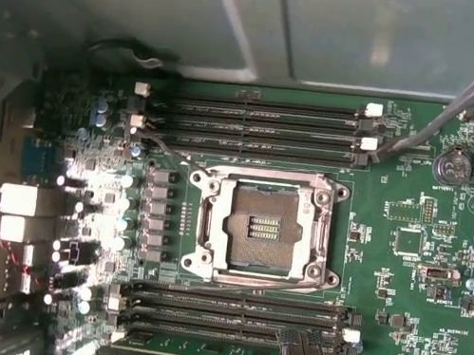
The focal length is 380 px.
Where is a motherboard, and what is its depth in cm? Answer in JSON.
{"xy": [230, 214], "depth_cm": 24.1}
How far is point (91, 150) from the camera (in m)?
0.252
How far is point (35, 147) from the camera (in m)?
0.248
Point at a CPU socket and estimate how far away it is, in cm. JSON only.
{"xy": [264, 219], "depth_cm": 24.0}
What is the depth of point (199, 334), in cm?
24.4
